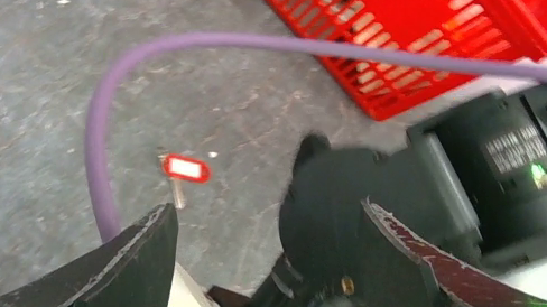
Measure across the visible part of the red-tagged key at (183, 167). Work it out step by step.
True size ≈ 4.6 cm
Opposite edges: (163, 163), (209, 174)
Size in the image = √((209 - 163)² + (174 - 163)²) = 47 px
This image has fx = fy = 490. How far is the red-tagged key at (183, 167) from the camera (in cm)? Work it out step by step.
Distance from the camera = focal length × true size / size in the image = 490 × 4.6 / 47 = 48.0 cm
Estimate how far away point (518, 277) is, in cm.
70.6
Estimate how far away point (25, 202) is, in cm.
36.6
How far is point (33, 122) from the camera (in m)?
0.394
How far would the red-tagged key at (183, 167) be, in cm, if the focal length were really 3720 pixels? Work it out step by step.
Distance from the camera = focal length × true size / size in the image = 3720 × 4.6 / 47 = 364.1 cm
